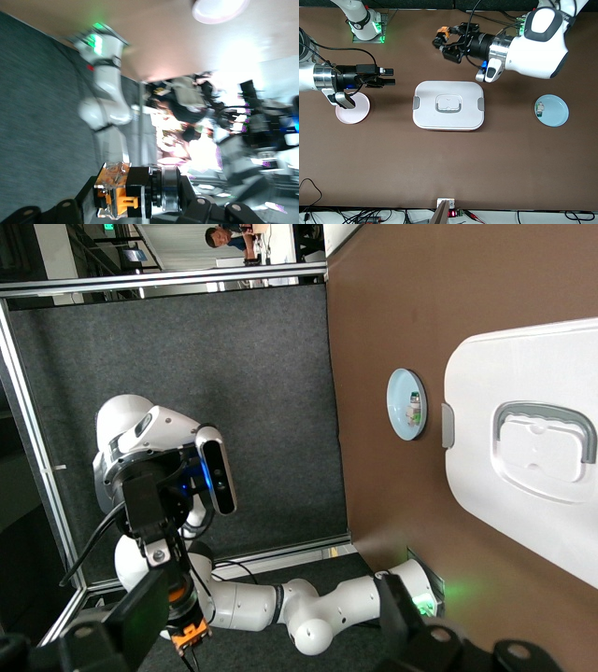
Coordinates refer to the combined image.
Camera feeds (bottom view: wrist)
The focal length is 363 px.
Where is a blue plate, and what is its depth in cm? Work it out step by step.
Position in the image: (405, 404)
Edges: (403, 369), (410, 439)
Span in the image = sqrt((410 - 403)^2 + (439 - 369)^2) = 70 px
Physical span ≈ 17.8 cm
Depth = focal length * physical span / span in the image = 363 * 17.8 / 70 = 92.3 cm
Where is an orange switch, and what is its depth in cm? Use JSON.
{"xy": [186, 633], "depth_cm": 35.9}
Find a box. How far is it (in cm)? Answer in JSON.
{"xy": [523, 458], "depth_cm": 38.4}
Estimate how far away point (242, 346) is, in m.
1.492
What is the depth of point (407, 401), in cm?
90.5
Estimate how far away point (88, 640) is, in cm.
10.1
